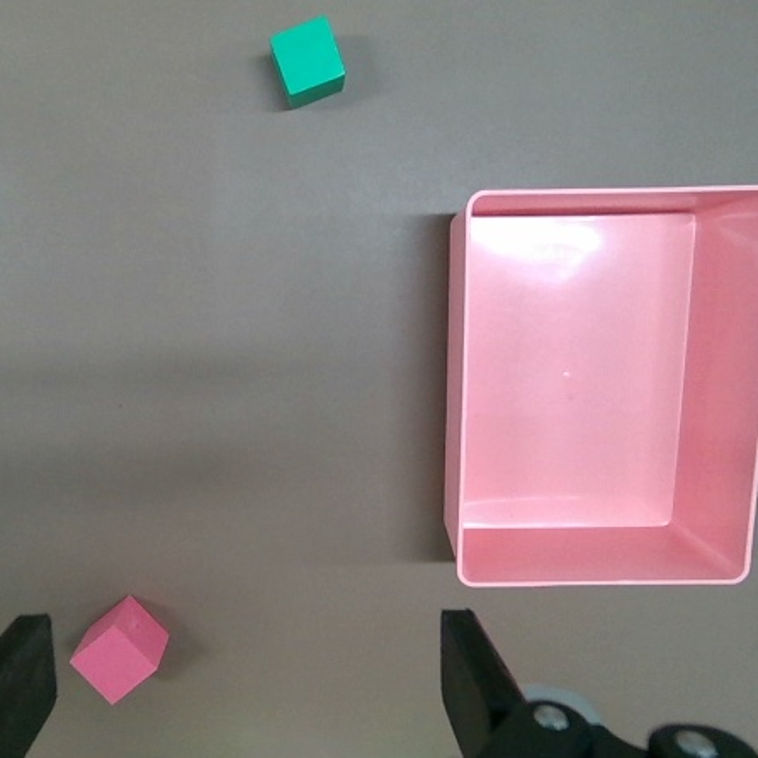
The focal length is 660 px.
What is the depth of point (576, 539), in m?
0.621
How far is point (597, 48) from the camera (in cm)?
56.9
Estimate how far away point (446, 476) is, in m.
0.633
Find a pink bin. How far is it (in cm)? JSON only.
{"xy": [614, 310], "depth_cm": 60.7}
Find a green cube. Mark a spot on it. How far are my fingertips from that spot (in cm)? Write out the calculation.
Where the fingertips would meet: pixel (248, 621), depth: about 16.4 cm
Green cube: pixel (305, 51), depth: about 53.3 cm
Forward = object depth - fingertip depth = 53.3 - 16.4 = 36.9 cm
Right of the fingertips: about 2.2 cm
Down from the fingertips: about -32.8 cm
Distance = sqrt(forward^2 + right^2 + down^2) = sqrt(36.9^2 + 2.2^2 + (-32.8)^2) = 49.4 cm
